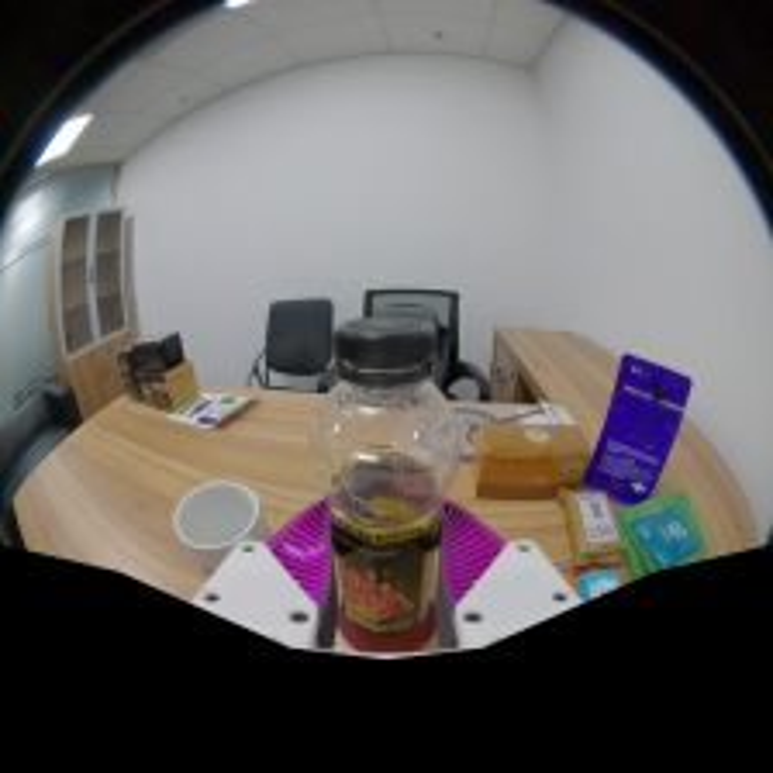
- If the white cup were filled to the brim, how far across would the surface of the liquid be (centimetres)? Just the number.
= 8.0
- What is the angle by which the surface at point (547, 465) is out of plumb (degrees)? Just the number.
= 5
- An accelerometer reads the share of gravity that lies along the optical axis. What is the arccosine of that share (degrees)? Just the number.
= 65
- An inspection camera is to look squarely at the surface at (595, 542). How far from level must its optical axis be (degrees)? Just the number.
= 86
